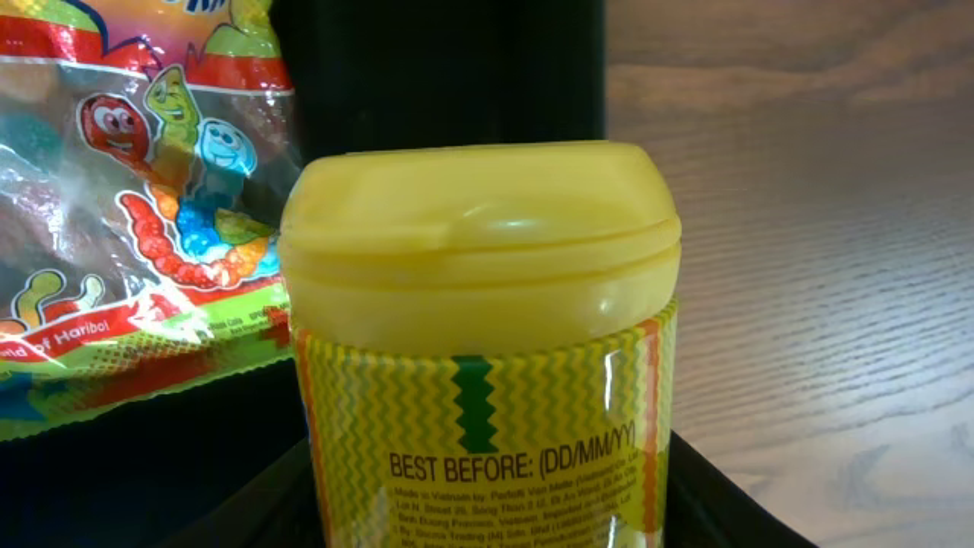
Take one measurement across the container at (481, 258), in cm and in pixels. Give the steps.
Real span ≈ 5.1 cm
Edge pixels: (296, 344), (673, 344)
Apparent span = 673 − 296 = 377 px
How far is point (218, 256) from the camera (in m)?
0.137
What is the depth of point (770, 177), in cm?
20.7
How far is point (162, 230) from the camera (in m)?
0.133
